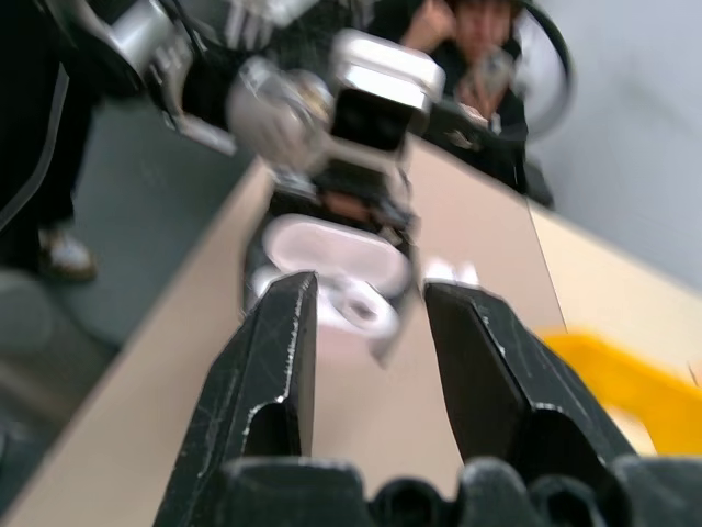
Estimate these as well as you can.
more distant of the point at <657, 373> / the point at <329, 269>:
the point at <657, 373>
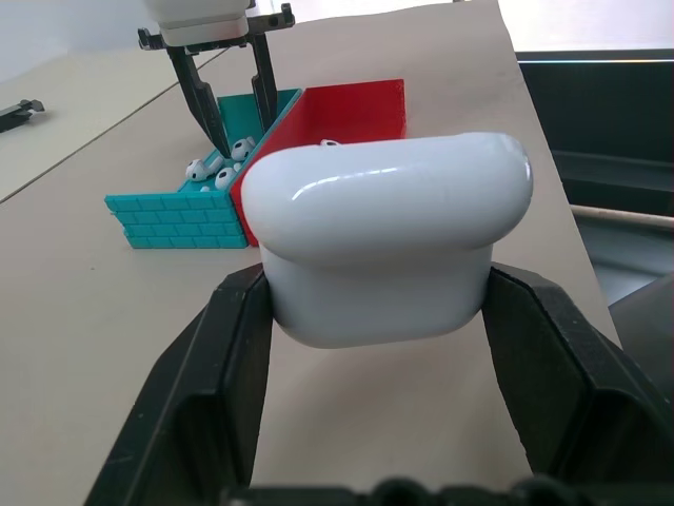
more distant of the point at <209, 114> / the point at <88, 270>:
the point at <209, 114>
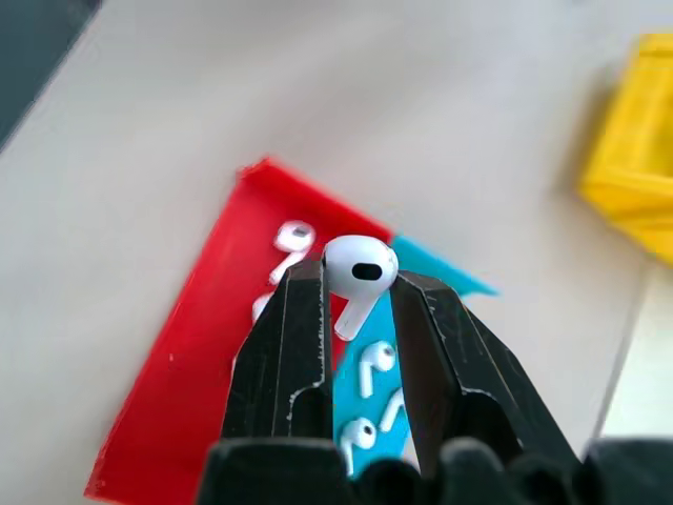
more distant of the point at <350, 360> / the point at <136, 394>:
the point at <350, 360>
